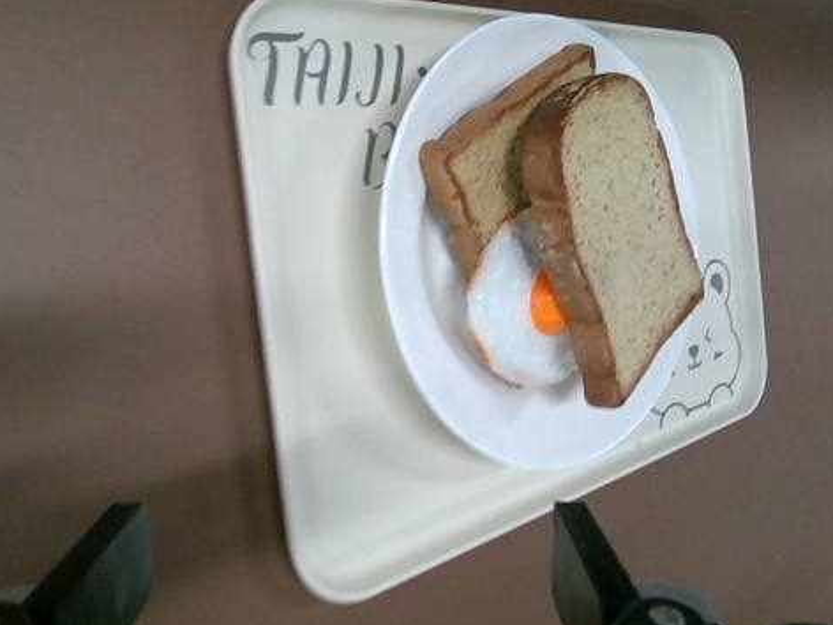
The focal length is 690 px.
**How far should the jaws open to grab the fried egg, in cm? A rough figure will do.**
4 cm

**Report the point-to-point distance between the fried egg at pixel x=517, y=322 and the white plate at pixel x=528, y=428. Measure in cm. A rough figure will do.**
6 cm

